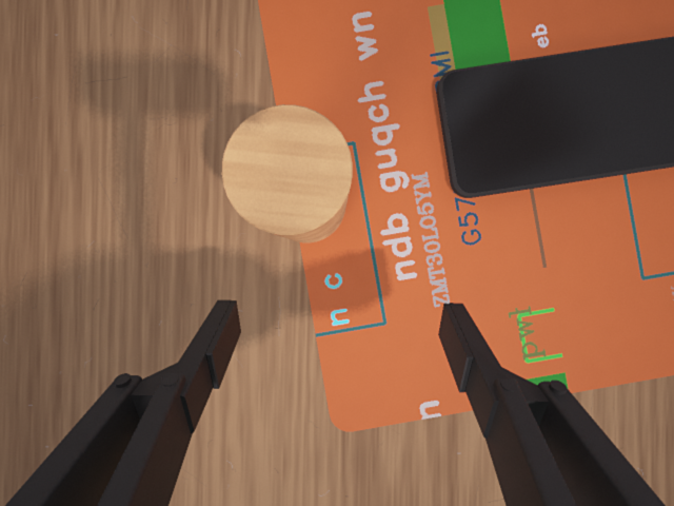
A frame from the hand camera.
The cylinder near x=289, y=173 and the point at x=419, y=414 sit about 0.170 metres from each other.
The range from the camera to the cylinder near x=289, y=173 is 0.128 metres.
Looking through the camera, the phone near x=558, y=118 is about 0.209 metres away.
Between the point at x=521, y=32 and the phone near x=558, y=118, the distance is 0.060 metres.
